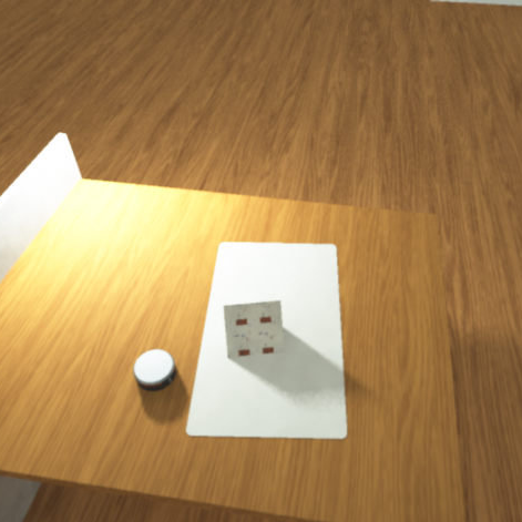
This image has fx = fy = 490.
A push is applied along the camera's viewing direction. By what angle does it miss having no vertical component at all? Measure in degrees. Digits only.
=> 45
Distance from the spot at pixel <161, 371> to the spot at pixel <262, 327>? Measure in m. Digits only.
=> 0.23
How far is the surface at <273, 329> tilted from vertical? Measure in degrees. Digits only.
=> 40
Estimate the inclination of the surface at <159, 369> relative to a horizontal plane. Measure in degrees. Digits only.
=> 0
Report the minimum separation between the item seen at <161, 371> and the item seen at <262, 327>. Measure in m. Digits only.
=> 0.11
